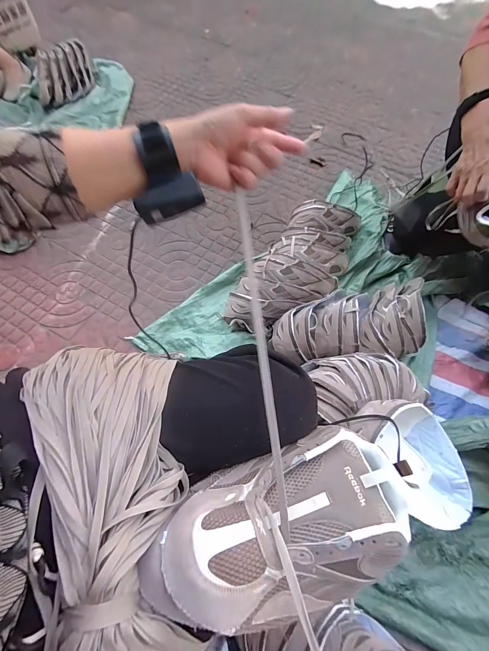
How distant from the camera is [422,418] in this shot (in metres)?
0.562

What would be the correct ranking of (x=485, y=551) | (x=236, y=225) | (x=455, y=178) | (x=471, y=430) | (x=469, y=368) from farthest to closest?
1. (x=236, y=225)
2. (x=469, y=368)
3. (x=471, y=430)
4. (x=455, y=178)
5. (x=485, y=551)

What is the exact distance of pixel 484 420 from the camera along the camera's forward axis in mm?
696

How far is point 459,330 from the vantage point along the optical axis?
2.882 feet

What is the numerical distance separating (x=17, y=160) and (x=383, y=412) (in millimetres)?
622

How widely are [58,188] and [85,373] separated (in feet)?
0.614

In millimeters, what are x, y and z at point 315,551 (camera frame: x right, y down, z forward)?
(62, 198, 246)

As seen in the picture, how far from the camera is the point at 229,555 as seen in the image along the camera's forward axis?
0.239m

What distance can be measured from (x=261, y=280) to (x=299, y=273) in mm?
113

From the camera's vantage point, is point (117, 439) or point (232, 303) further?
point (232, 303)

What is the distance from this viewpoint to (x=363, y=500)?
0.266 metres

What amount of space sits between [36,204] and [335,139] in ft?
4.392

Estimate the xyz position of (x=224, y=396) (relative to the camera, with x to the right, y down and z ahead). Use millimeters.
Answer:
(-22, 78, 310)

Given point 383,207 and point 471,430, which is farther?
point 383,207

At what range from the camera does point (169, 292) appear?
91.6 centimetres

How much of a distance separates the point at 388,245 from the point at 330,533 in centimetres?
96.5

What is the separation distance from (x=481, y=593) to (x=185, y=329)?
84.8 cm

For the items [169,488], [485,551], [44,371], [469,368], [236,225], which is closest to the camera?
[169,488]

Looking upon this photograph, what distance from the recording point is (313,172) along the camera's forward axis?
3.827ft

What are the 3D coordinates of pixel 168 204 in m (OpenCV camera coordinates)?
(-0.079, -0.125, 0.291)

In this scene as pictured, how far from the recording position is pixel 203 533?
24.8 cm

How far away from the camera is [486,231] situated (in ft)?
1.970

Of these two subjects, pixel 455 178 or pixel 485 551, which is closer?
pixel 485 551
